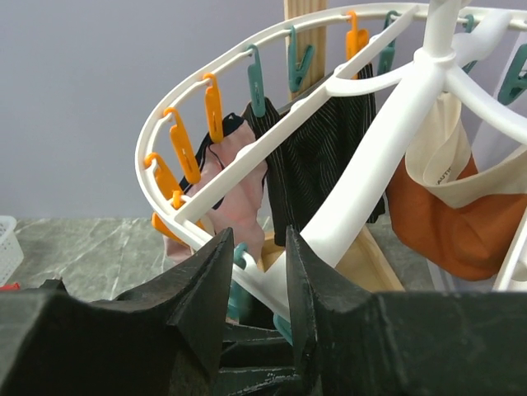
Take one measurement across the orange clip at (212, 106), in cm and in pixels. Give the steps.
Real size ≈ 7.0 cm
Endpoints: (210, 73), (216, 142)
Size in pixels = √((216 - 210)² + (142 - 73)²) = 69 px
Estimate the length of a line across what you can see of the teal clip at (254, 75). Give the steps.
Real size ≈ 7.8 cm
Endpoints: (251, 44), (259, 117)
Size in pixels = √((259 - 251)² + (117 - 44)²) = 73 px
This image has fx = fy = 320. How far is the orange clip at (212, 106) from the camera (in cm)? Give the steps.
Distance from the camera = focal length · real size / size in pixels = 320 · 7.0 / 69 = 32.5 cm
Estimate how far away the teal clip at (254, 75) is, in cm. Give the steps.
Distance from the camera = focal length · real size / size in pixels = 320 · 7.8 / 73 = 34.2 cm
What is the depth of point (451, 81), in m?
0.21
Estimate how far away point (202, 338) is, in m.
0.08
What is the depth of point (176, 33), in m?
0.51
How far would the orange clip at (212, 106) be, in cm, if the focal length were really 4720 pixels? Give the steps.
Distance from the camera = focal length · real size / size in pixels = 4720 · 7.0 / 69 = 478.8 cm
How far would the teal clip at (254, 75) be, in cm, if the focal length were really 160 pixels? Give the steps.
Distance from the camera = focal length · real size / size in pixels = 160 · 7.8 / 73 = 17.1 cm
